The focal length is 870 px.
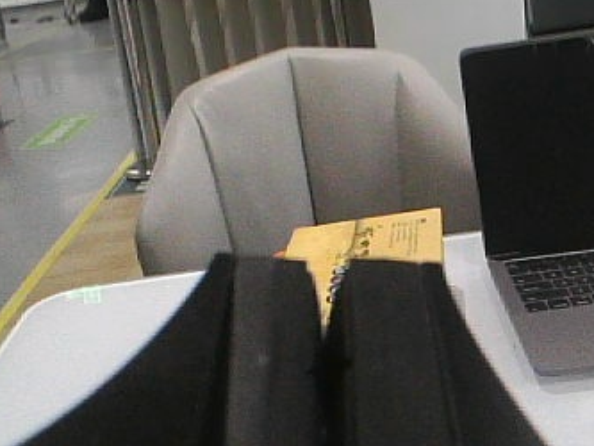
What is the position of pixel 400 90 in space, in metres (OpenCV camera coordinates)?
(0.143, -0.183, 1.193)

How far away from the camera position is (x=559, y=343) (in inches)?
27.50

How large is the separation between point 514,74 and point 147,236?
20.53 inches

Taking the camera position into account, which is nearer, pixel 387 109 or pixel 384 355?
pixel 384 355

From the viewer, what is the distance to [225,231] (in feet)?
3.967

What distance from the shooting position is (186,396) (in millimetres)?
86

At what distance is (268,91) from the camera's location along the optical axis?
1.228 m

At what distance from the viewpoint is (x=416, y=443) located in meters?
0.081

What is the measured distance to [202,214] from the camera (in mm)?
1178

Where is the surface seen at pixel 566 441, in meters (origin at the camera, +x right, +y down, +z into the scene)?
(0.180, 0.145, 0.602)

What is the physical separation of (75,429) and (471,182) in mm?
1063

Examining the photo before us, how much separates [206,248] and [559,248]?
0.496 metres

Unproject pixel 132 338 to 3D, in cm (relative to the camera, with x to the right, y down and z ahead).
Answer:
(-15.4, 10.7, 84.9)

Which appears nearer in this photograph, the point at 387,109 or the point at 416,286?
the point at 416,286

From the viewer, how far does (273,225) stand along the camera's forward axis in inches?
48.51

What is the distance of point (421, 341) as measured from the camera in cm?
9.6

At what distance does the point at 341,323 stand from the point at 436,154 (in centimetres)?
106.9

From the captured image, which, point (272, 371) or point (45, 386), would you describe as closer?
point (272, 371)

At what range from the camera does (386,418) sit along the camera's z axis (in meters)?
0.084

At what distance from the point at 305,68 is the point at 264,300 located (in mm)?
1154

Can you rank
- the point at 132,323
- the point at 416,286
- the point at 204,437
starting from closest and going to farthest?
the point at 204,437 < the point at 416,286 < the point at 132,323

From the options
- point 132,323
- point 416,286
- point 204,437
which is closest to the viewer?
point 204,437
